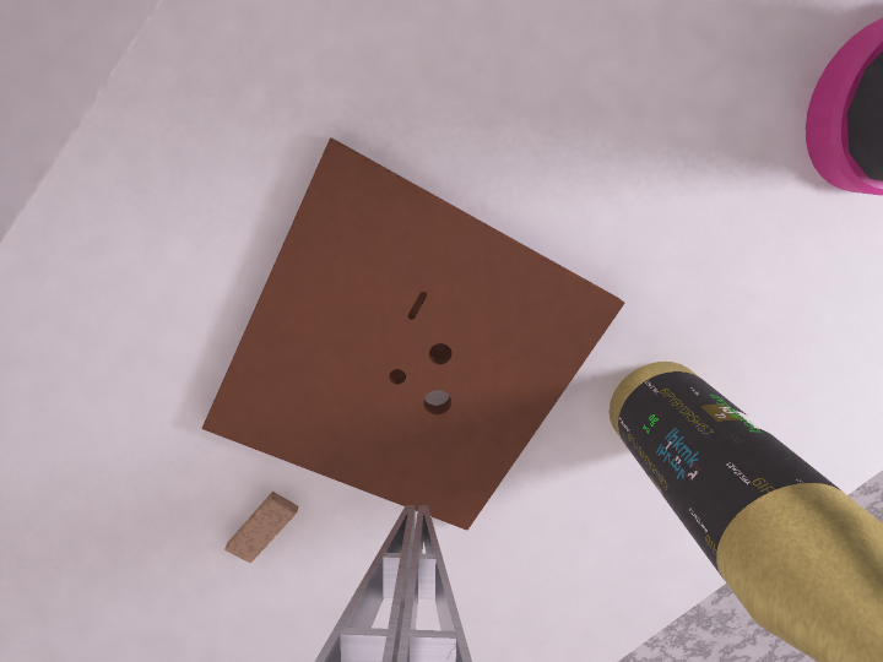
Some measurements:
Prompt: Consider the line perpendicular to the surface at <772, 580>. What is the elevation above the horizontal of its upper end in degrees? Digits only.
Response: 25

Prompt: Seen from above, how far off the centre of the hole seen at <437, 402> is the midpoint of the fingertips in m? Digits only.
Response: 0.039

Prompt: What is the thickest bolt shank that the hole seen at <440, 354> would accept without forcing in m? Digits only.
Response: 0.014

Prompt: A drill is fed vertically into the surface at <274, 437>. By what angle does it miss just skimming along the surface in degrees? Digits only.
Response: 90

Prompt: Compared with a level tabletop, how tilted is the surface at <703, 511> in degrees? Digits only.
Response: 90

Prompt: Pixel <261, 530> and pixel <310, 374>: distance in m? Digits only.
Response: 0.124

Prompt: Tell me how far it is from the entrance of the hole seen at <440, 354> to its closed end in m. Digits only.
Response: 0.009

